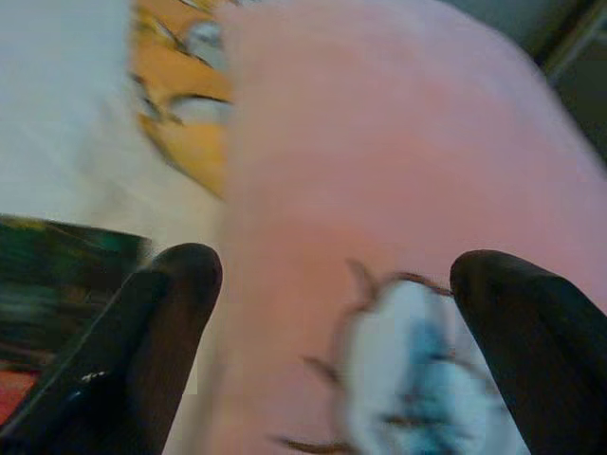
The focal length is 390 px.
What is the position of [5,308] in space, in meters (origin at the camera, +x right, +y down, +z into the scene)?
(-0.154, 0.041, 0.193)

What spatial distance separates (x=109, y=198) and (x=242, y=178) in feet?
0.441

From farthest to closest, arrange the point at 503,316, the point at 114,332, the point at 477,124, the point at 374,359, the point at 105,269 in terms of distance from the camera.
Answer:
the point at 105,269, the point at 477,124, the point at 374,359, the point at 503,316, the point at 114,332

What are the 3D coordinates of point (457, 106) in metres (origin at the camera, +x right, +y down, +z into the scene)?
(0.072, -0.059, 0.187)

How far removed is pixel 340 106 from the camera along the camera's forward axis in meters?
0.191

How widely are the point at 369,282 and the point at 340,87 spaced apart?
11.0 centimetres

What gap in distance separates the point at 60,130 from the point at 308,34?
0.222 metres

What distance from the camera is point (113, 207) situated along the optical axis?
27.6cm

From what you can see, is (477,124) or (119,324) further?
(477,124)

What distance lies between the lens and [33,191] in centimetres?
26.1

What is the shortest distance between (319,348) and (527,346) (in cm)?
7.3

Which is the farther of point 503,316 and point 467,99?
point 467,99

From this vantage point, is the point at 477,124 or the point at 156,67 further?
the point at 156,67

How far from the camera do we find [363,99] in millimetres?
191

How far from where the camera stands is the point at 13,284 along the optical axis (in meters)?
0.201

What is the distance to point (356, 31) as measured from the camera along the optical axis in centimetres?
22.5

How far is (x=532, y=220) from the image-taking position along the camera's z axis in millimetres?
158

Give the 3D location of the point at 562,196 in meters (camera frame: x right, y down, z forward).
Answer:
(0.114, -0.014, 0.172)

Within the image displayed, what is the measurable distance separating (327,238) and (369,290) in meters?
0.027

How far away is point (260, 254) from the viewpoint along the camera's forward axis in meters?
0.167

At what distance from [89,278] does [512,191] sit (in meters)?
0.224

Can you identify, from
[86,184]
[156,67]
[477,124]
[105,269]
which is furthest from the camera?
[156,67]

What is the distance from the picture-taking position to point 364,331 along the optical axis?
132mm
